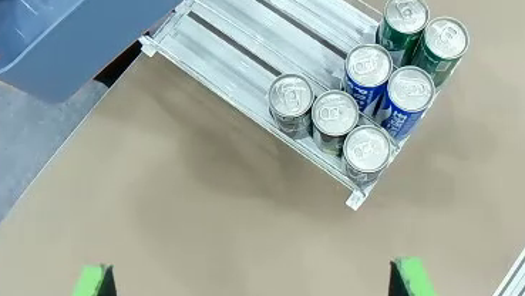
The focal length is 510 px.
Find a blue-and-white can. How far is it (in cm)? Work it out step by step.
Position in the image: (409, 94)
Edges: (385, 93), (422, 111)
Span in the image = √((422 − 385)² + (111 − 93)²) = 41 px
True span ≈ 4.5 cm
Depth = focal length × true span ÷ span in the image = 510 × 4.5 ÷ 41 = 56.0 cm
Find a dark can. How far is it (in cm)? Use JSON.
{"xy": [446, 40], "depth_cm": 54.3}
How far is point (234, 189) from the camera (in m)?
0.669
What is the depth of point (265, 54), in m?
0.710
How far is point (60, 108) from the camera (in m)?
1.707
